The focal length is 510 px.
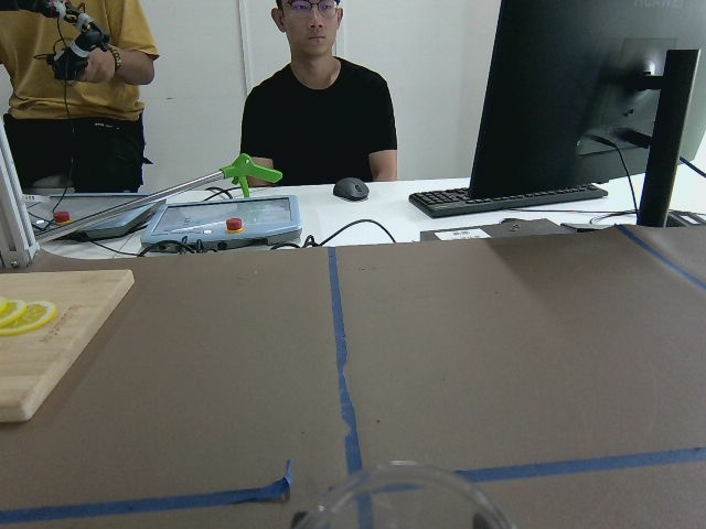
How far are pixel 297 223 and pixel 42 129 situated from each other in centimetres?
107.2

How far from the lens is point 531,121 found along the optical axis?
2.332 feet

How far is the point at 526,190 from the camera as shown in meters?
0.770

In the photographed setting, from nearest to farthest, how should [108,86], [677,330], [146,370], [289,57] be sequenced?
1. [146,370]
2. [677,330]
3. [108,86]
4. [289,57]

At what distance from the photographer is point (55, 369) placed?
0.416 metres

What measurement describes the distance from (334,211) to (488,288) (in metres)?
0.623

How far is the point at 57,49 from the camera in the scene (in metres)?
1.484

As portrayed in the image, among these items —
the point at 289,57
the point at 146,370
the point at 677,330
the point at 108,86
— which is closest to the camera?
the point at 146,370

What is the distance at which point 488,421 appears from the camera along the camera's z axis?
1.213 feet

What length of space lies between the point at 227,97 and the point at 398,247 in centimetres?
197.9

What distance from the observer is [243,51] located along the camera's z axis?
7.582ft

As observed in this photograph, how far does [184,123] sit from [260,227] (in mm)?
1683

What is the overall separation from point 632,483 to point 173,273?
0.506m

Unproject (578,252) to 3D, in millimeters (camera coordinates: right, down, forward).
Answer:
(283, -12, 644)

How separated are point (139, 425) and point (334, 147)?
1.247 m

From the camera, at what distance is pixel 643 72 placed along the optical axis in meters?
0.751

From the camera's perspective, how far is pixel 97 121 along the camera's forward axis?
1.579 meters

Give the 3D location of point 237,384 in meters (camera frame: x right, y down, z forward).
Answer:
(-0.095, 0.099, 0.416)

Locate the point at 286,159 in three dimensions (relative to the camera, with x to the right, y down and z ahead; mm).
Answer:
(-204, -312, 1532)

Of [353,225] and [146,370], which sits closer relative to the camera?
[146,370]

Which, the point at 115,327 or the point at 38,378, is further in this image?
the point at 115,327

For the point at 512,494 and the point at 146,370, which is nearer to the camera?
the point at 512,494

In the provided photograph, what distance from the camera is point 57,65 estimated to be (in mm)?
1168
